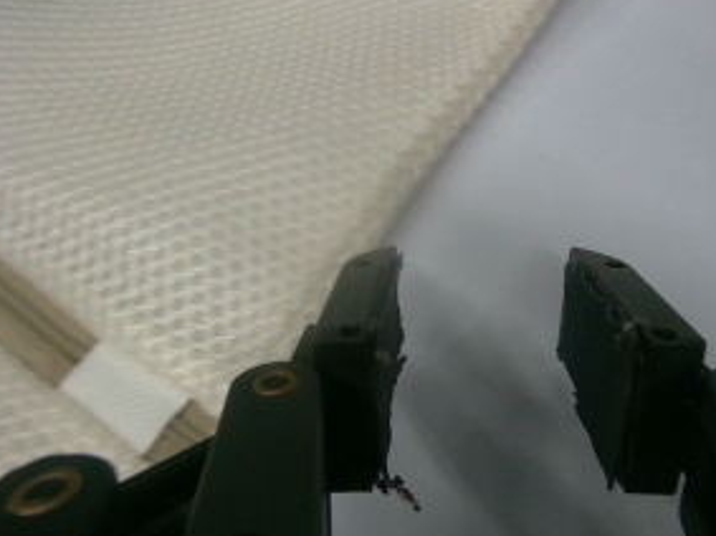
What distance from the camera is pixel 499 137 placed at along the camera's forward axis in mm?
142

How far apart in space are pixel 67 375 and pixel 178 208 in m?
0.05

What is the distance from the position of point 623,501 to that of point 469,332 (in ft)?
0.15

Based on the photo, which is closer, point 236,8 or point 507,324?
point 507,324

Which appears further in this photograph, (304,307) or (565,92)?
(565,92)

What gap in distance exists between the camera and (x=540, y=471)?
10.4 centimetres

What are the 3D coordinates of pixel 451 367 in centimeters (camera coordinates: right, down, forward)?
(2.0, 2.2, 11.7)

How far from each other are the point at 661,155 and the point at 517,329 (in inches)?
2.40

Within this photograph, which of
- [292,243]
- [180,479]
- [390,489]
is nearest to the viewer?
[180,479]

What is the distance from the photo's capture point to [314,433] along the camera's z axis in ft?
0.21

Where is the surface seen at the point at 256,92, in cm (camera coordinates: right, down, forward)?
(-2.8, -5.0, 16.1)

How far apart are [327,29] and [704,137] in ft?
0.36

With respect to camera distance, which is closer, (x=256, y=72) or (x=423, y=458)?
(x=423, y=458)

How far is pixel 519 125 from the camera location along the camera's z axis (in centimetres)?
14.3

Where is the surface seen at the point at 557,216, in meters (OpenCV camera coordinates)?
(0.049, -0.013, 0.129)

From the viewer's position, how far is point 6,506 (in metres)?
0.06

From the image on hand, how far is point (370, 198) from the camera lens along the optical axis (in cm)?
13.6

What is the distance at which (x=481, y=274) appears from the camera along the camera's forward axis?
126mm

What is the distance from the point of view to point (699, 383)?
6.6cm

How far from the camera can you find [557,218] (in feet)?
0.42

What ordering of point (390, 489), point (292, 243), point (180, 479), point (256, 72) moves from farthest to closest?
1. point (256, 72)
2. point (292, 243)
3. point (390, 489)
4. point (180, 479)

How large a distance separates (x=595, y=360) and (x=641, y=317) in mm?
11

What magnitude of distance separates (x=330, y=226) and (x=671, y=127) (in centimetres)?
9.2
